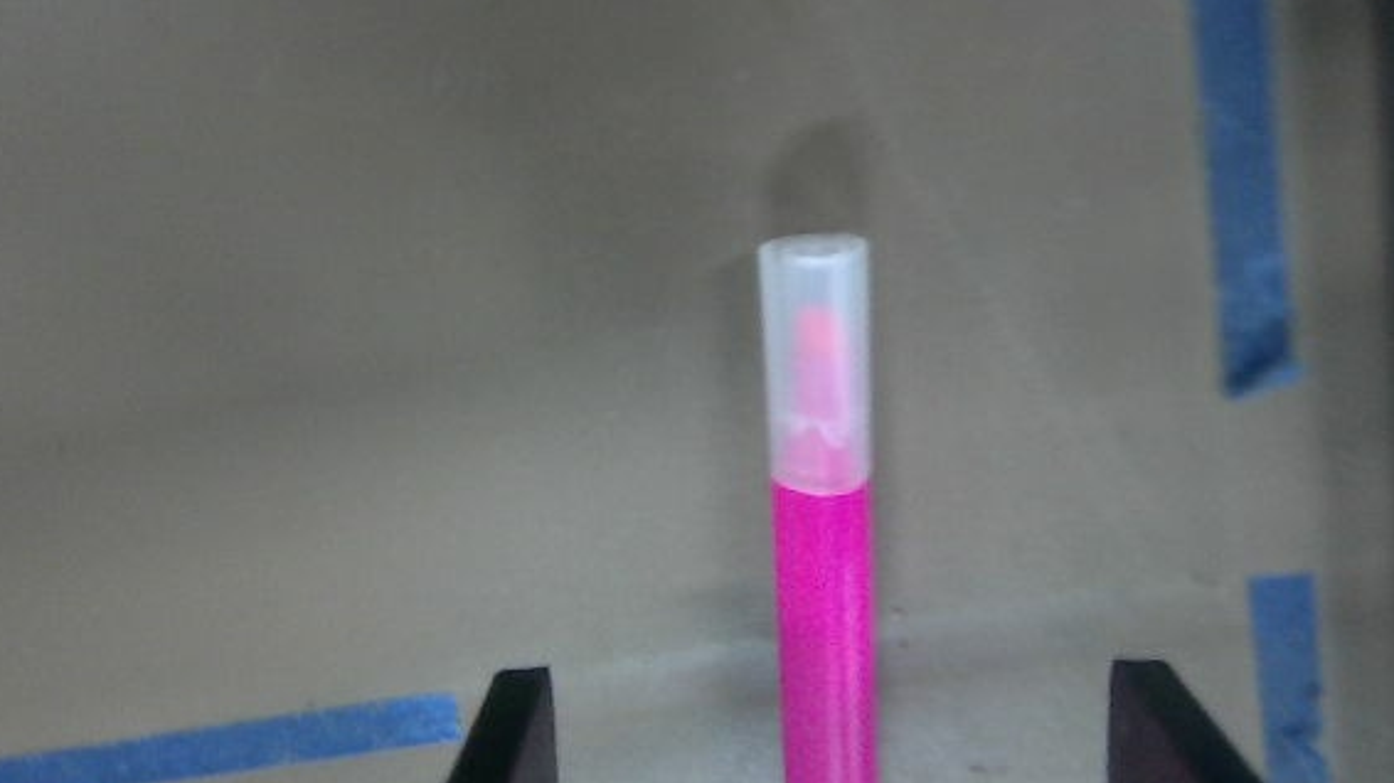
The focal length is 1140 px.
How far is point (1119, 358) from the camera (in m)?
0.171
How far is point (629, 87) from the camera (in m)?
0.166
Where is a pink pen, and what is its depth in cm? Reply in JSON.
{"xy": [811, 274], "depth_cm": 16.2}
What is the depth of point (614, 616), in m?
0.191
